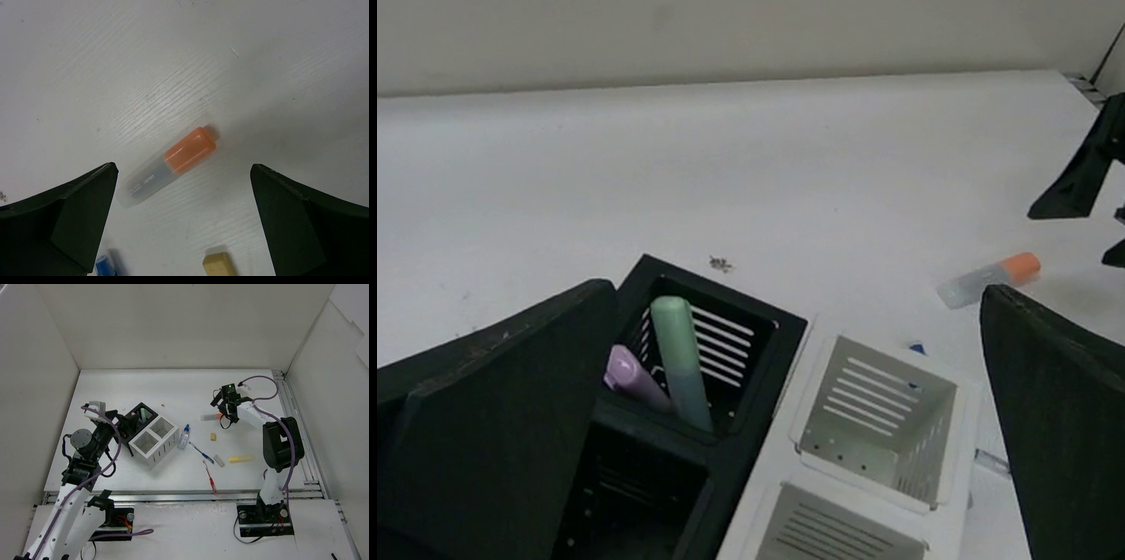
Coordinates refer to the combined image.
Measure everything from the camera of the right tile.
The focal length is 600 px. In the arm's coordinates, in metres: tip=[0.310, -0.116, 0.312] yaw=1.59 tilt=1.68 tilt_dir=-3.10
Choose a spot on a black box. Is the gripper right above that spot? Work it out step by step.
Black box: at (779, 338)
Spot straight below the gripper: (722, 526)
Offset right in the picture ≈ 0.020 m
Offset up in the picture ≈ 0.101 m
Picture right, in the arm's axes = (cos(yaw), sin(yaw)) = (cos(1.59), sin(1.59)) = (-0.019, 1.000)
Picture up, in the arm's axes = (-sin(yaw), cos(yaw)) = (-1.000, -0.019)
Move = offset right · picture right + offset up · picture up = 0.020 · (-0.019, 1.000) + 0.101 · (-1.000, -0.019) = (-0.101, 0.018) m
Goal = tip + move = (0.310, -0.116) + (-0.101, 0.018) = (0.209, -0.098) m
Distance to move = √((-0.101)² + 0.018²) = 0.103 m
Lined up (within 0.02 m)? 0.103 ≥ 0.02, so no
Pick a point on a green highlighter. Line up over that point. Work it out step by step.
Green highlighter: at (681, 362)
Spot straight below the gripper: (722, 526)
Offset right in the picture ≈ -0.032 m
Offset up in the picture ≈ 0.097 m
Picture right, in the arm's axes = (cos(yaw), sin(yaw)) = (cos(1.59), sin(1.59)) = (-0.019, 1.000)
Picture up, in the arm's axes = (-sin(yaw), cos(yaw)) = (-1.000, -0.019)
Move = offset right · picture right + offset up · picture up = -0.032 · (-0.019, 1.000) + 0.097 · (-1.000, -0.019) = (-0.096, -0.034) m
Goal = tip + move = (0.310, -0.116) + (-0.096, -0.034) = (0.214, -0.150) m
Distance to move = √((-0.096)² + (-0.034)²) = 0.102 m
Lined up to begin with (within 0.02 m)? 0.102 ≥ 0.02, so no
